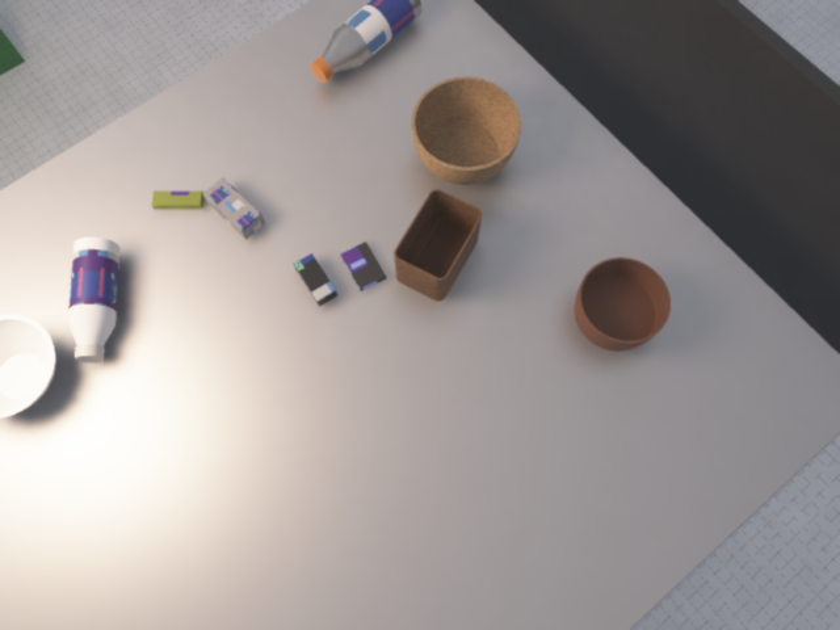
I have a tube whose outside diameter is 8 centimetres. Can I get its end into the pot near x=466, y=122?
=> Yes
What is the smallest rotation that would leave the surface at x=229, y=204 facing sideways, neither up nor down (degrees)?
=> Approximately 90 deg
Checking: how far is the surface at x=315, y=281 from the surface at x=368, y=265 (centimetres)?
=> Approximately 7 centimetres
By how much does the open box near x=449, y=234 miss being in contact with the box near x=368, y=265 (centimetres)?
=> Approximately 1 centimetre
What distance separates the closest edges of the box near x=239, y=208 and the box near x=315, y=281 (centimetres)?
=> Approximately 7 centimetres
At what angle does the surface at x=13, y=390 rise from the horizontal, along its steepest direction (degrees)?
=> Approximately 1 deg
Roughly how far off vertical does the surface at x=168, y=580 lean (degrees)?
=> Approximately 90 deg
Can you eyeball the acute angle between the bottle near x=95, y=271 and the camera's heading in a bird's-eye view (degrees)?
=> Approximately 5 deg
